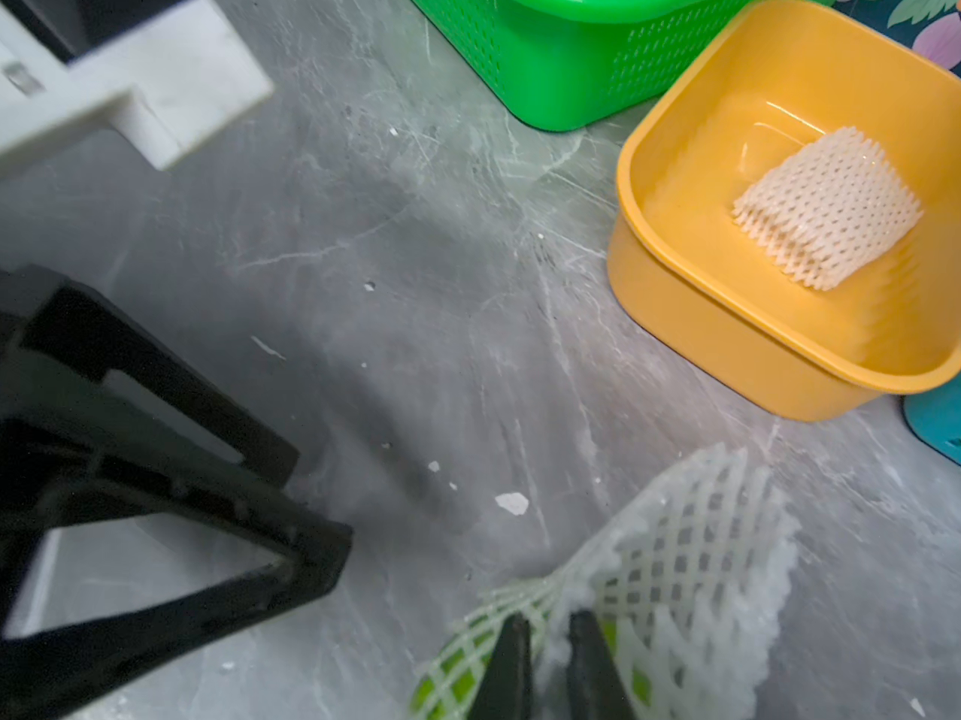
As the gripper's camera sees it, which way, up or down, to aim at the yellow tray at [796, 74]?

up

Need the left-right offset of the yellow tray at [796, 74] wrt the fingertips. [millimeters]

right: 170mm

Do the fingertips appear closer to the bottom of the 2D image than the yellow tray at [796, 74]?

yes

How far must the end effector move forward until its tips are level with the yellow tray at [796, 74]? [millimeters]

317mm

